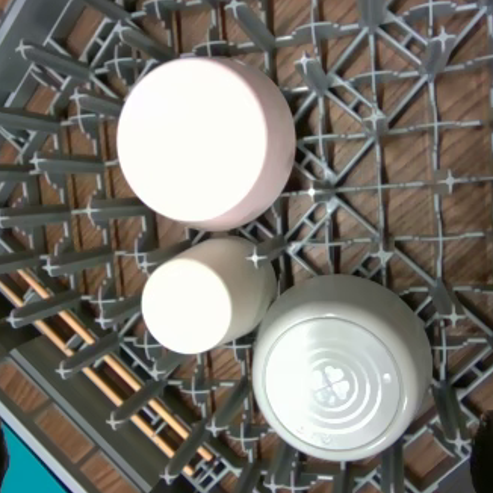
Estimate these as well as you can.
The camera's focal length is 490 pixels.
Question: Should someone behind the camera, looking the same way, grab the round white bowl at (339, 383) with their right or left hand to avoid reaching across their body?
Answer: right

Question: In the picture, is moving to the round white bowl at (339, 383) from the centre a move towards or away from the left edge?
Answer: away from

